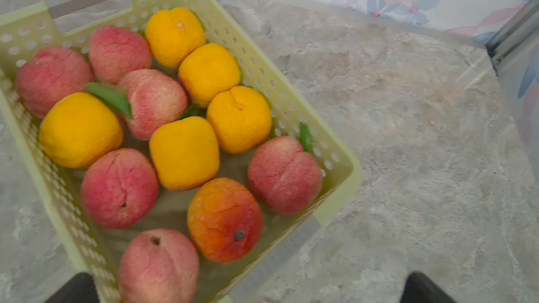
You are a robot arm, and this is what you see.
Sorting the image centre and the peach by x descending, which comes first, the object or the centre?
the centre
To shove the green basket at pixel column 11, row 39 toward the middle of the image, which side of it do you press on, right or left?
left
